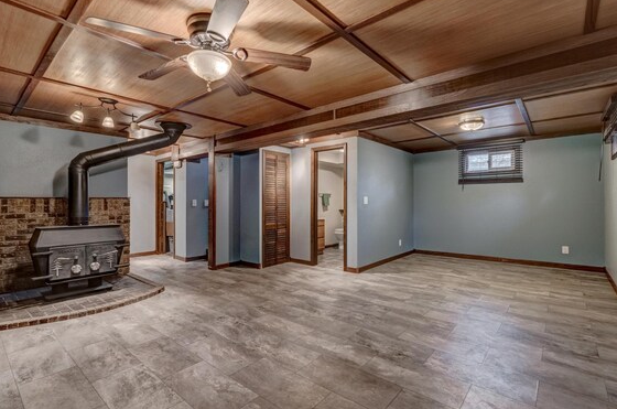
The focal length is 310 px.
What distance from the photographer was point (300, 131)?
13.2ft

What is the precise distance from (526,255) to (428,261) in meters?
1.72

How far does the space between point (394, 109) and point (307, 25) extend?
1.42 metres

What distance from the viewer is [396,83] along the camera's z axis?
10.2 feet

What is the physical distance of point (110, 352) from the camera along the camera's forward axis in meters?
2.50

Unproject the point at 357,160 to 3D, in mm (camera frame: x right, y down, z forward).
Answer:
(812, -737, 5235)

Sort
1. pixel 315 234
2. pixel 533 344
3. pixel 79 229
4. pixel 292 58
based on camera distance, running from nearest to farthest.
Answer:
pixel 292 58
pixel 533 344
pixel 79 229
pixel 315 234

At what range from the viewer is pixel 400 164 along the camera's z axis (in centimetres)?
665

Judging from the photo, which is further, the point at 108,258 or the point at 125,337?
the point at 108,258

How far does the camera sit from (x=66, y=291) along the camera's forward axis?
3683 millimetres

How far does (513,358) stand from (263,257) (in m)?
4.03

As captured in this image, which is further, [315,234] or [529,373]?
[315,234]

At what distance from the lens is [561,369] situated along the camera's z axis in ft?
7.65

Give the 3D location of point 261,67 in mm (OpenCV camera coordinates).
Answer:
(-407, -1184, 2694)

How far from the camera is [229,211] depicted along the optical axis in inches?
232

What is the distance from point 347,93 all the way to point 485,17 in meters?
1.49

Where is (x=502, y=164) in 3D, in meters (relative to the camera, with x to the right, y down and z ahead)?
(3.78, -0.78, 6.20)

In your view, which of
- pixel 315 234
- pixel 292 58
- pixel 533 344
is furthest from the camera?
pixel 315 234

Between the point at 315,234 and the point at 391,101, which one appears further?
the point at 315,234

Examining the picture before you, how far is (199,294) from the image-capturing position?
13.3 ft

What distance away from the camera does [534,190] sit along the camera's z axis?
5876 mm

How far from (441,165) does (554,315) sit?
4077mm

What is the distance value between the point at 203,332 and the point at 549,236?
19.8 feet
